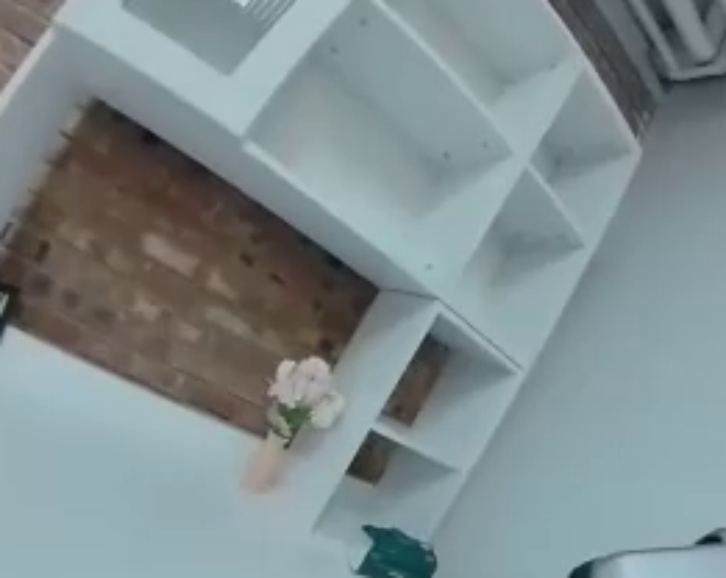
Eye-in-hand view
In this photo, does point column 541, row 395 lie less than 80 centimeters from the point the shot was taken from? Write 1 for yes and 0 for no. 0
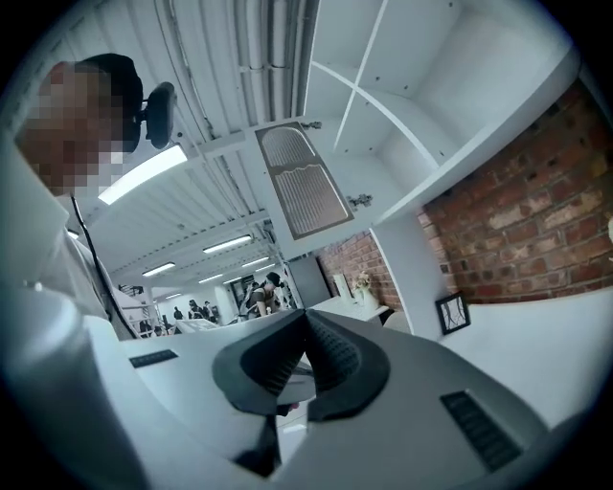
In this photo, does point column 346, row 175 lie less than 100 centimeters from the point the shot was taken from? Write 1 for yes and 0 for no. 1
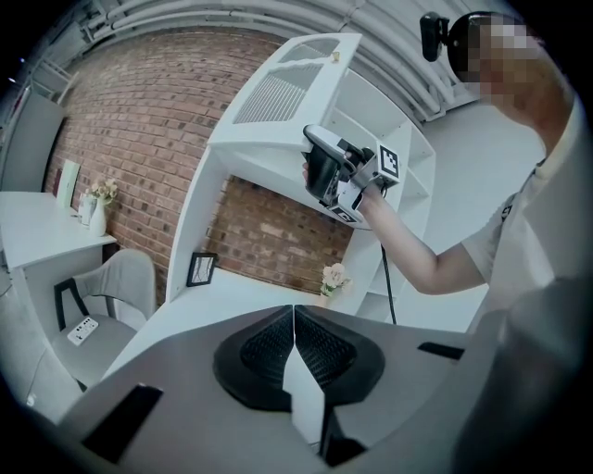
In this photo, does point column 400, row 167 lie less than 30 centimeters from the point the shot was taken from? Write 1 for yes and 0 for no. 0
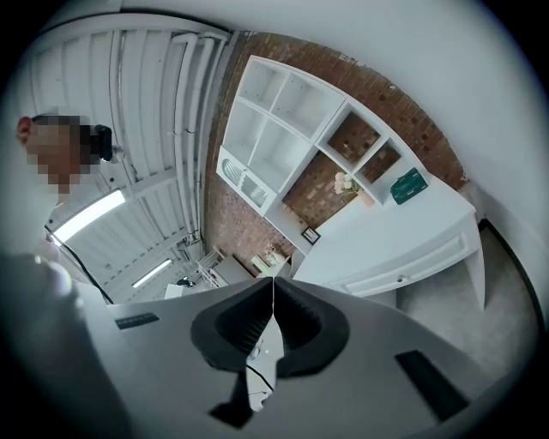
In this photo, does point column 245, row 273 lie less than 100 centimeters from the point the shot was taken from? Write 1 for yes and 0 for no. 0
